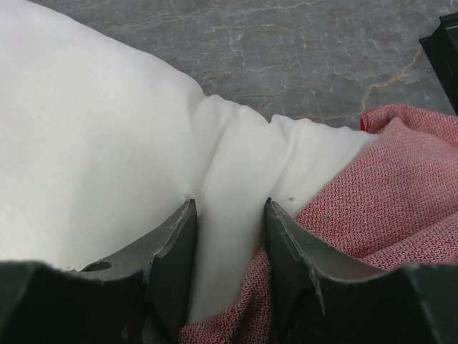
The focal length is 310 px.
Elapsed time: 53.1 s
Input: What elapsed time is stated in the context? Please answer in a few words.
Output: 53.1 s
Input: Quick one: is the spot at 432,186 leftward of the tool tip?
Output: No.
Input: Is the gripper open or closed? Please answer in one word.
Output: Open
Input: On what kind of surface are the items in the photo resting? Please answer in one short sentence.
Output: The items are resting on a dark grey surface with faint streaks.
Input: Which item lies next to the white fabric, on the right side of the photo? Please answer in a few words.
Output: A red fabric
